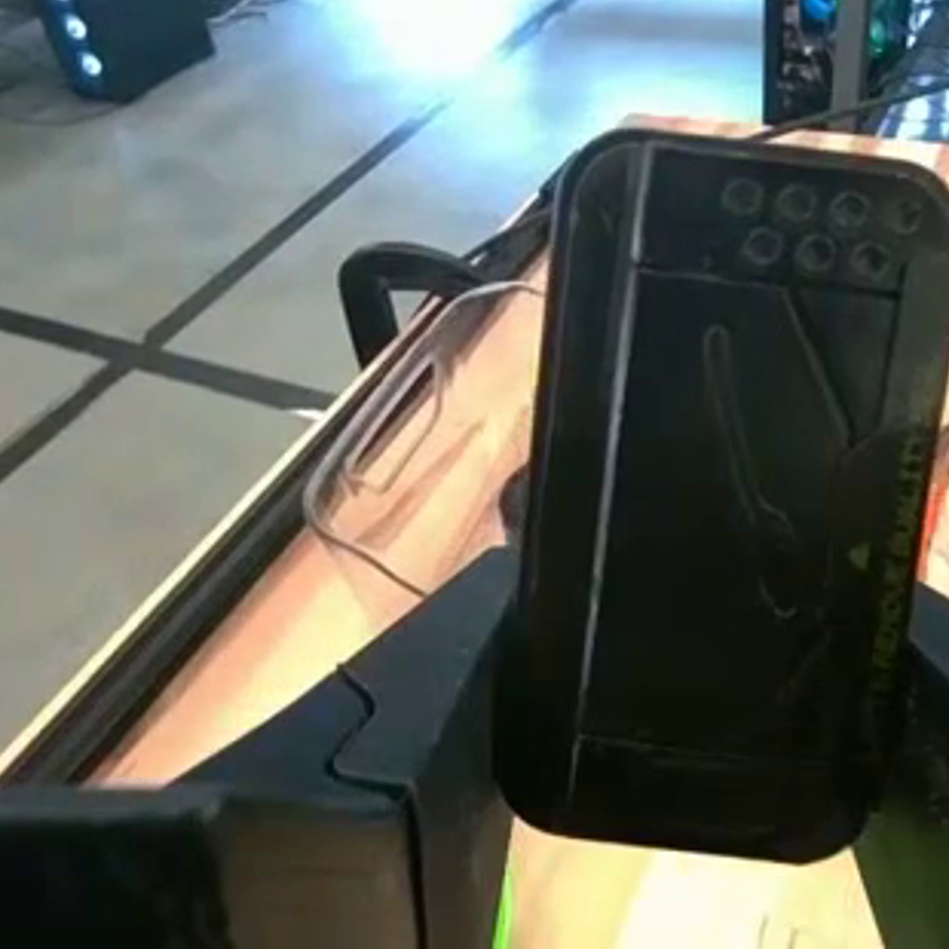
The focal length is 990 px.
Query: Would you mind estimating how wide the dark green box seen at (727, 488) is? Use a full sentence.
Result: The width of the dark green box seen at (727, 488) is 3.1 cm.
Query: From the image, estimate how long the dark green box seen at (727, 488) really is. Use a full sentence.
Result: The real-world length of the dark green box seen at (727, 488) comes to approximately 5.6 cm.
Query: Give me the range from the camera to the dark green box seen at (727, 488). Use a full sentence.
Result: The dark green box seen at (727, 488) appears at a camera distance of 7.6 cm.
